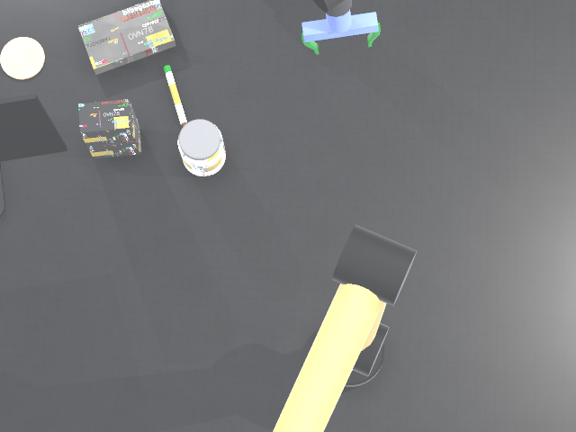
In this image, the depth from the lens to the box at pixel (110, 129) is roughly 2.78 m.
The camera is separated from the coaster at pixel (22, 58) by 3.00 m.
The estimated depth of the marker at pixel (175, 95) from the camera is 2.96 m.
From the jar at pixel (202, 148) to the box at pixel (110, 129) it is 0.18 m.
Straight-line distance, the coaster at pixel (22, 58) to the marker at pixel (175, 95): 0.32 m.
